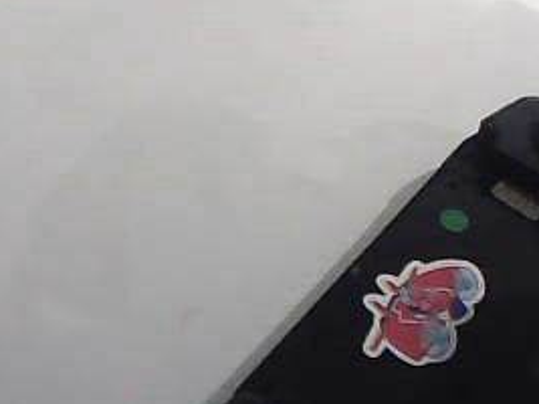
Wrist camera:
* **distance camera to the red sticker (centimeters):** 30
* **the red sticker width estimate (centimeters):** 3
